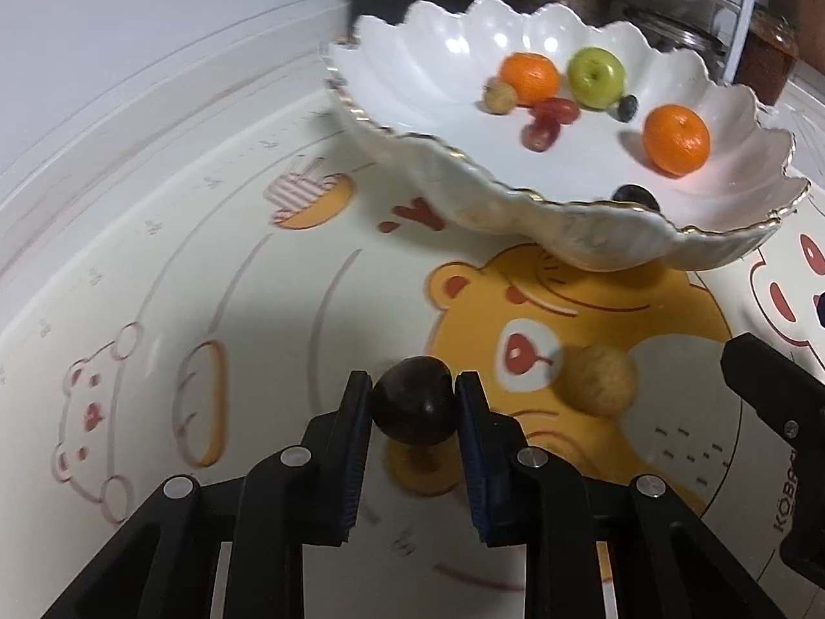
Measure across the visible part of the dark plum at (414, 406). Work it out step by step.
Physical size ≈ 2.7 cm
Edges: (411, 357), (417, 446)
Size in the image = √((417 − 411)² + (446 − 357)²) = 89 px
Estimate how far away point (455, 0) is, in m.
0.362
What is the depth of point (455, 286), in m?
0.172
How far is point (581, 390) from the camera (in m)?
0.127
